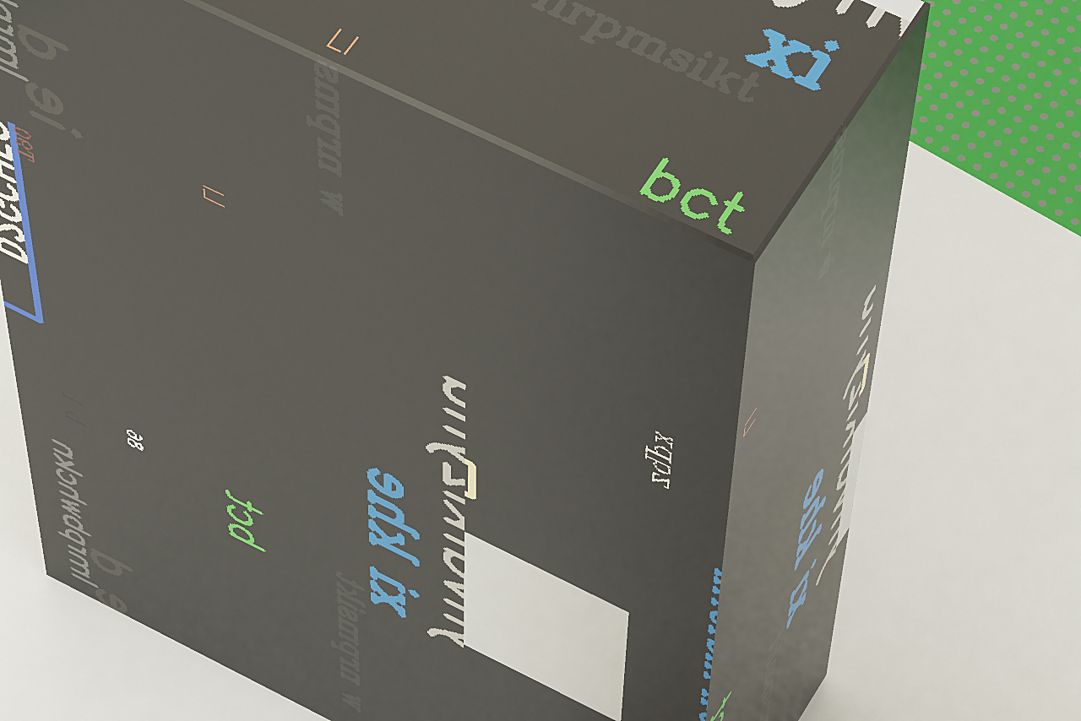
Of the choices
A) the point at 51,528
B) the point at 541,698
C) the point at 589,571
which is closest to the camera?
the point at 589,571

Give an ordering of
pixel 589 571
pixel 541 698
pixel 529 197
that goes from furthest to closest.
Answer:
pixel 541 698
pixel 589 571
pixel 529 197

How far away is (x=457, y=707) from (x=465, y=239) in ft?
0.496

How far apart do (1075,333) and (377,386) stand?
0.223m

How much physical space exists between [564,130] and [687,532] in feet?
0.288

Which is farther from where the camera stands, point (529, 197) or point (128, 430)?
point (128, 430)

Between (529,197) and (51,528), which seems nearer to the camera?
(529,197)

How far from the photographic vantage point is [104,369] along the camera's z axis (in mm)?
729

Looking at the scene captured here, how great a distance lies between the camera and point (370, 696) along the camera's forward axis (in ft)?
2.532

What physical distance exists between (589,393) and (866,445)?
0.195 meters

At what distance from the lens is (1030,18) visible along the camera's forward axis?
193.3 cm

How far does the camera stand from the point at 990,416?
83.6cm

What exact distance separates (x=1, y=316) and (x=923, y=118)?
3.599 ft

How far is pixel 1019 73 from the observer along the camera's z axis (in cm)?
191.3

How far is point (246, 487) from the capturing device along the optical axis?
28.90 inches

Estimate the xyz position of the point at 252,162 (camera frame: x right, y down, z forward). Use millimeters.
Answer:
(-48, -33, 648)

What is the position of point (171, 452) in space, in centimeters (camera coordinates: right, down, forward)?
(-7.0, 1.7, 73.9)

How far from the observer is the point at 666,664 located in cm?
70.1

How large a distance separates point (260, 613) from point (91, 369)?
6.8 cm

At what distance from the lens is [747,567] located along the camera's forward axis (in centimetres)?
68.5

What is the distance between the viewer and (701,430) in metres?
0.637

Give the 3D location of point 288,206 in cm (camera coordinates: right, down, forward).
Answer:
(-4.2, -2.6, 65.3)

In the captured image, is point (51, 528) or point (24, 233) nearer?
point (24, 233)
